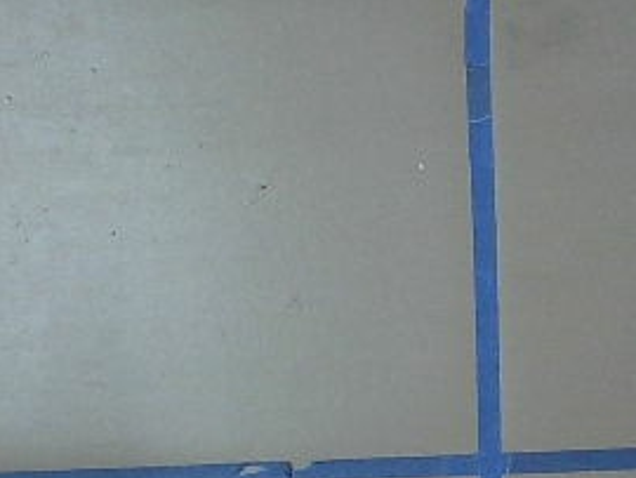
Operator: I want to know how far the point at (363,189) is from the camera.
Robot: 0.470 metres
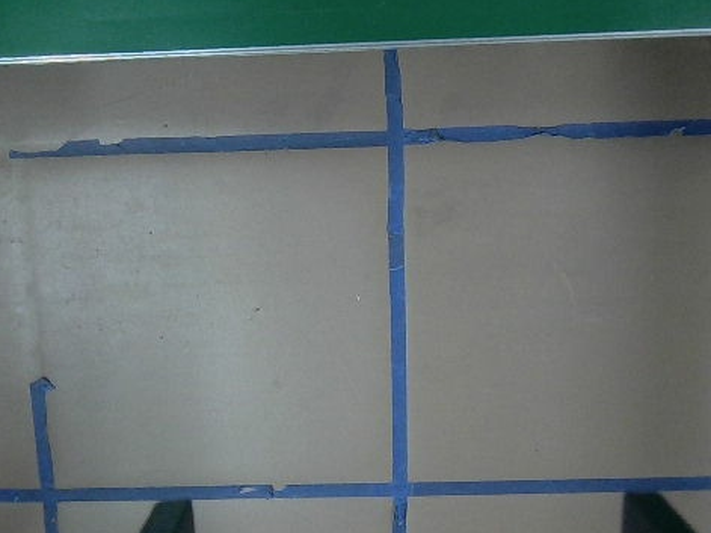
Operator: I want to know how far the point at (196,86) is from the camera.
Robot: 0.445 metres
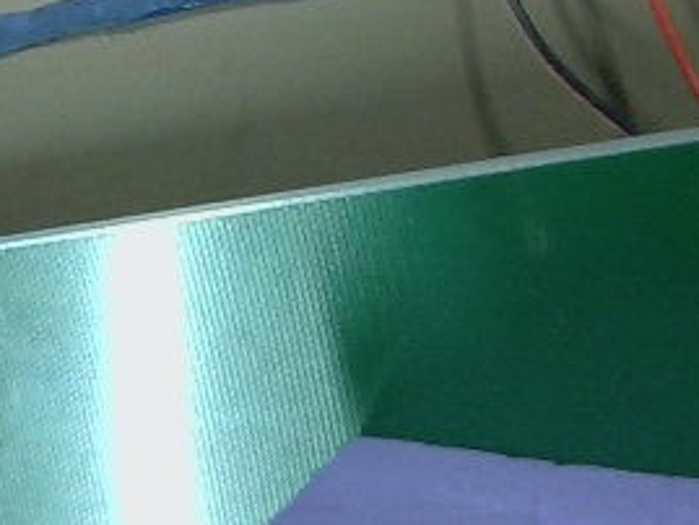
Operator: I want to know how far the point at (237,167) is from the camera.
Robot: 0.246 metres
